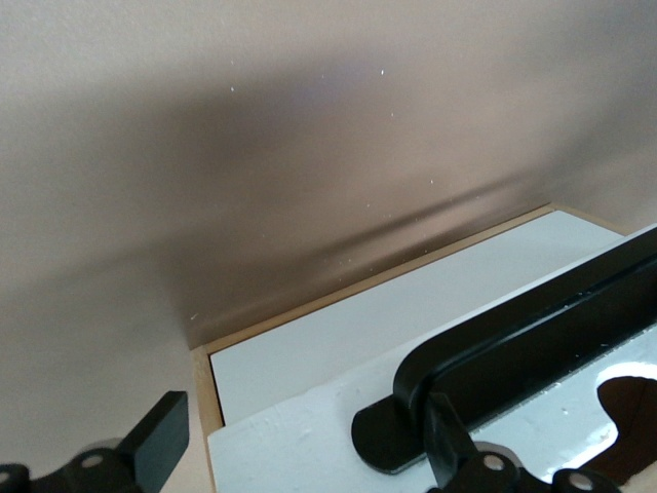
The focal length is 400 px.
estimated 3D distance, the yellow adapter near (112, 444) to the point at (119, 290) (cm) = yellow adapter not found
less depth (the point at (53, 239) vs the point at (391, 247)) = point at (53, 239)
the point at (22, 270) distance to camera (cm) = 21.6
